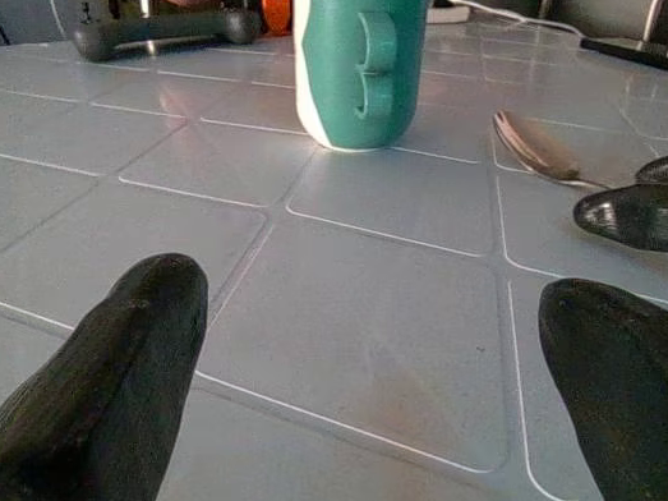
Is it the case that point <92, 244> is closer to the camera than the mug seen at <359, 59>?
yes

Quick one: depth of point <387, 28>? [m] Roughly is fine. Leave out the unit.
0.26

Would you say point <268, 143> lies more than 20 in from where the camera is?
no

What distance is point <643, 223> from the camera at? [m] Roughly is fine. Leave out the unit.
0.21

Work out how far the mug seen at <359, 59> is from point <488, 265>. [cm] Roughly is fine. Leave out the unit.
13

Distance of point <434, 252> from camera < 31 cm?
yes

